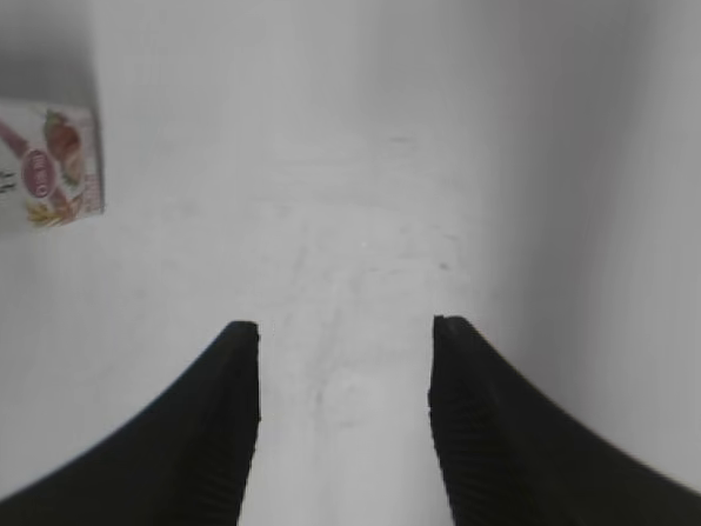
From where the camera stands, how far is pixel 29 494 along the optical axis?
65mm

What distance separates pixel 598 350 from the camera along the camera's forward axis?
284mm

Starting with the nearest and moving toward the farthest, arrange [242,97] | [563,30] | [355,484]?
[563,30]
[242,97]
[355,484]

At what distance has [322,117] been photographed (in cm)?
27.1

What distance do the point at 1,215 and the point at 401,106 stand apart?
17.1 centimetres

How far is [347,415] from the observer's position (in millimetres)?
314

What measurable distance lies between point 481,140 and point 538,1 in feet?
0.20

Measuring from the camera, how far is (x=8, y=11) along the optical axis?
278mm

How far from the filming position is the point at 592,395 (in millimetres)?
291

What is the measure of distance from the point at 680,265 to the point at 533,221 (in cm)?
6.9

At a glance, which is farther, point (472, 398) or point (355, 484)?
point (355, 484)

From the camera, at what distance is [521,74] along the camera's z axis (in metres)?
0.25

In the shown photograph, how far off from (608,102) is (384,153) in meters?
0.10

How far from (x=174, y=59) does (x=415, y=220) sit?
0.455 feet

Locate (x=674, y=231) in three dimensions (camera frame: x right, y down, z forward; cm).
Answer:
(14.7, -1.5, 26.3)

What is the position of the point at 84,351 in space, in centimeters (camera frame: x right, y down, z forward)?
(-14.8, 4.9, 32.5)

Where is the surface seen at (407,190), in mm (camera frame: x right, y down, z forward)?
(27, -35, 275)

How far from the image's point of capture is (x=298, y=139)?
0.28 m

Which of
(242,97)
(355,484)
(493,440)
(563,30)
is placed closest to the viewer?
(493,440)

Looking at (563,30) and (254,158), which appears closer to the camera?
(563,30)

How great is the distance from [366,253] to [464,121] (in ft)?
0.26

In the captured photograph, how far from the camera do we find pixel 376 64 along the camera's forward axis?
0.26 metres

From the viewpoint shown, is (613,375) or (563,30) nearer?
(563,30)
